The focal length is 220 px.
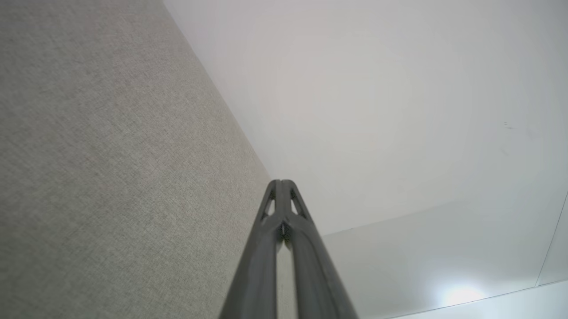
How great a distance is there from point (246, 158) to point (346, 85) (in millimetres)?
332

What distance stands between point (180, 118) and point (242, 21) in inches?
13.25

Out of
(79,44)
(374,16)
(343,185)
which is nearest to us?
(79,44)

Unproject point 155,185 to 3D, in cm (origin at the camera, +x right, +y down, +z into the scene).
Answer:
(-11.6, 3.2, 19.8)

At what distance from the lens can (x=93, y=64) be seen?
0.185 m

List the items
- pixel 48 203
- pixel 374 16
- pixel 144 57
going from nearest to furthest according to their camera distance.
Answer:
1. pixel 48 203
2. pixel 144 57
3. pixel 374 16

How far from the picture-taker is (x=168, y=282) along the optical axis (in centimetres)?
17.8

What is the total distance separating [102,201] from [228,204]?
5.79 inches

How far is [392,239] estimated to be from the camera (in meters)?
0.872

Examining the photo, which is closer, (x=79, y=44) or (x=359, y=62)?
(x=79, y=44)

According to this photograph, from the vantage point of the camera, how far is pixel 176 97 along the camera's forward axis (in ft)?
0.898

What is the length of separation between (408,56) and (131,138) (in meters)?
0.579

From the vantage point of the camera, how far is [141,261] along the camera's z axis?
0.165 meters

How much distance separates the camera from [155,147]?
0.214 metres

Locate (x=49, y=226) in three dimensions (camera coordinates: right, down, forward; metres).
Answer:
(-0.140, 0.046, 0.124)

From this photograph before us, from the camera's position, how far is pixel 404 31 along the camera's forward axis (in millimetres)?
485

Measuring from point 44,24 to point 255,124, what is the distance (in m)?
0.473

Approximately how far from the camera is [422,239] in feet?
2.852

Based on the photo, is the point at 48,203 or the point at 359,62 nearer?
the point at 48,203

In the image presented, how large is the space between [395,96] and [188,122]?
1.694 feet

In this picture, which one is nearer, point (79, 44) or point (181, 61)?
point (79, 44)

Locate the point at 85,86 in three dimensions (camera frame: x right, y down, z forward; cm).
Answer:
(-15.9, -5.1, 17.2)

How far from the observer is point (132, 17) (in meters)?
0.258
